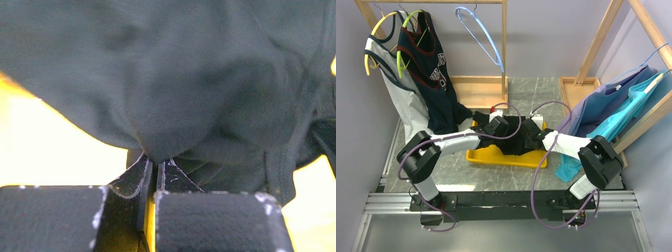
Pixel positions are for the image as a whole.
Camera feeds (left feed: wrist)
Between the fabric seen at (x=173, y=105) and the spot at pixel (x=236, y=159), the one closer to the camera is the fabric seen at (x=173, y=105).
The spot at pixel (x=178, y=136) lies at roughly 13.3 cm from the camera.
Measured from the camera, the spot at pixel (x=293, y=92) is 17.5 cm away.
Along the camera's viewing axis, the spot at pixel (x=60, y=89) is 15.3 cm out.
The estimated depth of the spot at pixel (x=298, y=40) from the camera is 16.6 cm.
